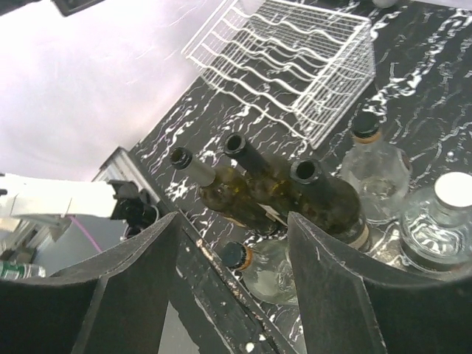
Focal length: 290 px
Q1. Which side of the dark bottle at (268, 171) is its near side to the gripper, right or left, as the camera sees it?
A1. Left.

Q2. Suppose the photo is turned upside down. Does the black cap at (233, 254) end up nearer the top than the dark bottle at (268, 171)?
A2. Yes.

